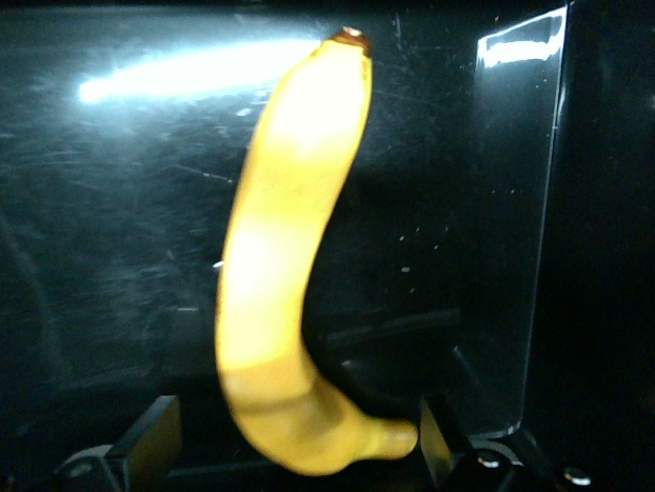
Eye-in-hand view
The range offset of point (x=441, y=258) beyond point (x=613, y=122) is 4.0 cm.
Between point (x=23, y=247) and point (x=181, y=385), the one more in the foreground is point (x=23, y=247).
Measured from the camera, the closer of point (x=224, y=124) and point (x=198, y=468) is point (x=224, y=124).
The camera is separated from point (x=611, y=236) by 15.5 cm.
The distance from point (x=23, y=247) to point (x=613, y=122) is 24.0 cm.
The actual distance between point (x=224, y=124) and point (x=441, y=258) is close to 11.2 cm.
